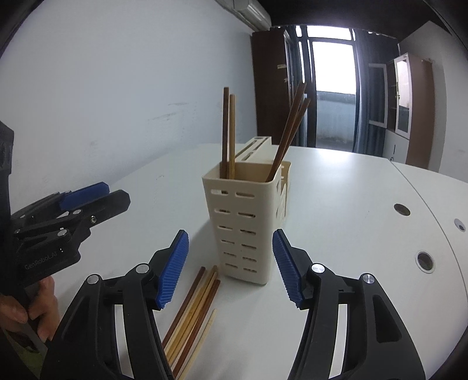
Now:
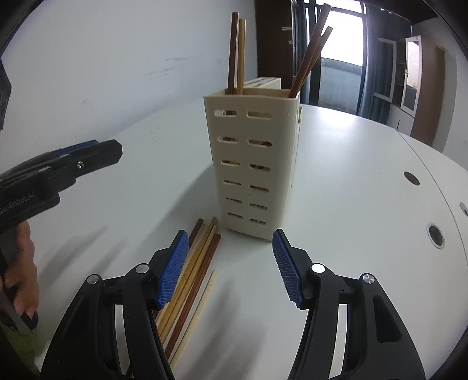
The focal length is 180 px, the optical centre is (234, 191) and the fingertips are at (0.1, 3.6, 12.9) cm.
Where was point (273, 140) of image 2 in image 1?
[256, 213]
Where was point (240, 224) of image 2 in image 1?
[236, 271]
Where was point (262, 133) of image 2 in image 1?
[248, 207]
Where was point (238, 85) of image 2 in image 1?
[230, 160]
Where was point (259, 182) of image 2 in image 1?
[248, 242]
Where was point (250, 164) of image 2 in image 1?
[240, 229]
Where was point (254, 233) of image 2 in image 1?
[248, 279]
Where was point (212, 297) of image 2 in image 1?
[213, 331]
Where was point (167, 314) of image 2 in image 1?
[175, 344]
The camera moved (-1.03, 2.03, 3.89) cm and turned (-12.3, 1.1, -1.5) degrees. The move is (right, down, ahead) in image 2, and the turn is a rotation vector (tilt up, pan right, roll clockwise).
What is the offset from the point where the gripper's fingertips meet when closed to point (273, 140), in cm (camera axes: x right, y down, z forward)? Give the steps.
Match in image 1: (256, 213)
Lens distortion: small
Without the rotation = (256, 213) rotated by (12.3, -1.1, 1.5) degrees = (252, 175)
Parallax in y = 175 - 140 = 35 px
Pixels from centre = 175 - 191 = -16 px
Depth = (focal length · move down - pixels from centre · move ahead) / parallax = (180 · 2.03 - (-16) · 3.89) / 35 = (365.4 - (-62.24)) / 35 = 427.64 / 35 = 12.2 cm
Right of the camera ≈ 2.8 cm
Down from the camera ≈ -3.6 cm
From the fingertips = (right, down, depth) - fingertips = (2.8, -3.6, 12.2) - (0.1, 3.6, 12.9) = (2.7, -7.2, -0.7) cm
Would closing now pinch that exact spot? no
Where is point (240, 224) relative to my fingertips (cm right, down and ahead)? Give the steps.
Match in image 1: (236, 271)
Lens distortion: small
Without the rotation = (236, 271) rotated by (12.3, -1.1, 1.5) degrees = (231, 228)
Parallax in x = 231 - 240 = -9 px, too small to triangulate
Depth by eye ≈ 19.1 cm
Right of the camera = (x - centre x) · depth / focal length = (240 - 234) · 19.1 / 180 = 0.6 cm
Down from the camera = (y - centre y) · depth / focal length = (224 - 191) · 19.1 / 180 = 3.5 cm
From the fingertips = (right, down, depth) - fingertips = (0.6, 3.5, 19.1) - (0.1, 3.6, 12.9) = (0.5, -0.1, 6.2) cm
Would closing now pinch that exact spot? no
